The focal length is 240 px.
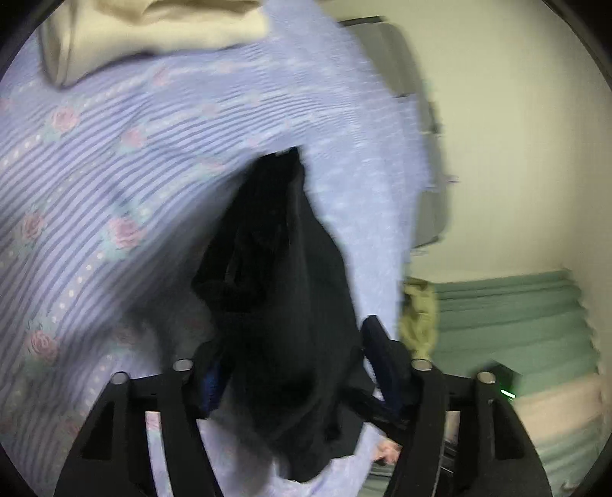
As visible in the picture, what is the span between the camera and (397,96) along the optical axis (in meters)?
1.153

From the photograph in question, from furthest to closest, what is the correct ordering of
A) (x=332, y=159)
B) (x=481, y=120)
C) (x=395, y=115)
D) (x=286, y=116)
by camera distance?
(x=481, y=120), (x=395, y=115), (x=332, y=159), (x=286, y=116)

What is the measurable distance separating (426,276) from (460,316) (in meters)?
0.659

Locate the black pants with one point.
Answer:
(283, 306)

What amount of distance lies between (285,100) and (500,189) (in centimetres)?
215.7

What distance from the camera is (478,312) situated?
1.675 meters

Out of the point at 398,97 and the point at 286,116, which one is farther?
the point at 398,97

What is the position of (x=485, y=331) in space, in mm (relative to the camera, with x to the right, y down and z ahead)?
(1575, 624, 1517)

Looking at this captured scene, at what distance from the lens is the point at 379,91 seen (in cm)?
94.4

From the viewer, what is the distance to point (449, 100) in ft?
4.067

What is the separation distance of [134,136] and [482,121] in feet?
7.067

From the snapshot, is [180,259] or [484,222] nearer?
[180,259]

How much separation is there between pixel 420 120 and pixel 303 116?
145.7 cm

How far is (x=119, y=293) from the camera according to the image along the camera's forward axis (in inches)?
4.55

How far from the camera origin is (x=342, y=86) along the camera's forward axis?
53.6 cm

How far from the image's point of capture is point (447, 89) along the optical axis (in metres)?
1.189

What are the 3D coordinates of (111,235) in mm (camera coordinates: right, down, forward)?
(-122, -15, 113)

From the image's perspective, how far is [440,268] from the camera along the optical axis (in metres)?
2.183
